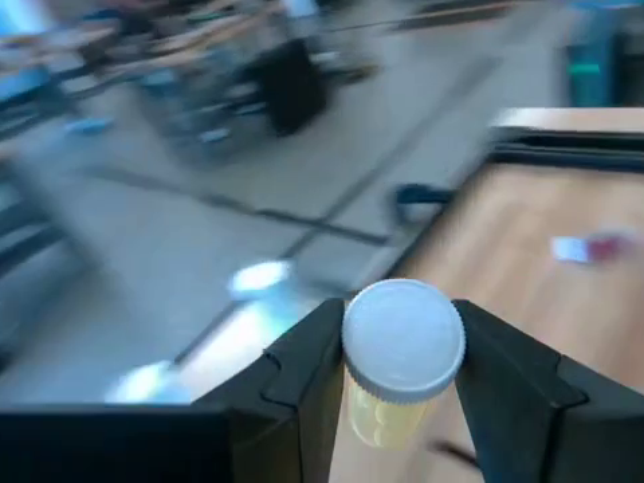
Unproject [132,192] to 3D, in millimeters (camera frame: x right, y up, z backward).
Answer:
(-1500, 389, -3618)

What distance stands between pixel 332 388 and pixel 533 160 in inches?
25.51

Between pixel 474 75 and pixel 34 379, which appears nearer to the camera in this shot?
pixel 34 379

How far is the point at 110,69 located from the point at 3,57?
0.889 meters

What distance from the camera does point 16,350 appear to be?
94.92 inches

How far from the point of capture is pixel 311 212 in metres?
2.458

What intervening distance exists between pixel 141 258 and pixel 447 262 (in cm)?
252.7

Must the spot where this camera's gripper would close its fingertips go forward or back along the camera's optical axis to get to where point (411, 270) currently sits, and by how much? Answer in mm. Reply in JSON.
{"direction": "forward", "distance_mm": 442}

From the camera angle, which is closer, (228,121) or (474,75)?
(474,75)

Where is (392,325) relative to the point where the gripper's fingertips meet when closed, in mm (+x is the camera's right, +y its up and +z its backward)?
(-6, 2, 17)

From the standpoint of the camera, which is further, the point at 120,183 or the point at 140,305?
the point at 120,183

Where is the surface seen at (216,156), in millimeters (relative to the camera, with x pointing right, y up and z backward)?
(-846, 693, -3644)

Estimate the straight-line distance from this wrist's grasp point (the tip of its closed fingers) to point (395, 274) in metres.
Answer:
0.447

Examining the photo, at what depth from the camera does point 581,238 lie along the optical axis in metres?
0.479

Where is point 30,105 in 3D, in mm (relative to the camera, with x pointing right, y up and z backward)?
(-2784, 1306, -4442)

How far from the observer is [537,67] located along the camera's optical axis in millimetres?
2813

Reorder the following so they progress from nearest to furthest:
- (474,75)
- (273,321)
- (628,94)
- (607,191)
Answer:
(273,321) → (607,191) → (628,94) → (474,75)

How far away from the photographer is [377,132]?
9.750 feet

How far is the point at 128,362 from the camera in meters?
2.014

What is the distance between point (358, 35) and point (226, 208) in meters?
2.776

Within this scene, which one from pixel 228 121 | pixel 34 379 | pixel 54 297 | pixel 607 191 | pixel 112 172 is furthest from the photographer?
pixel 112 172

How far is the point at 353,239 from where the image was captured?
212.5 cm

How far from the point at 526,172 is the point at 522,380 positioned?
632 mm

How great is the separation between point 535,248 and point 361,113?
301.2 cm

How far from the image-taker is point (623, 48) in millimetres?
1591

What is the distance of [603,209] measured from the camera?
0.505m

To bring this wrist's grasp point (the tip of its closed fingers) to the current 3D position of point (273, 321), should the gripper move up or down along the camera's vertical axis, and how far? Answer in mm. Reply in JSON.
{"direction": "down", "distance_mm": 35}
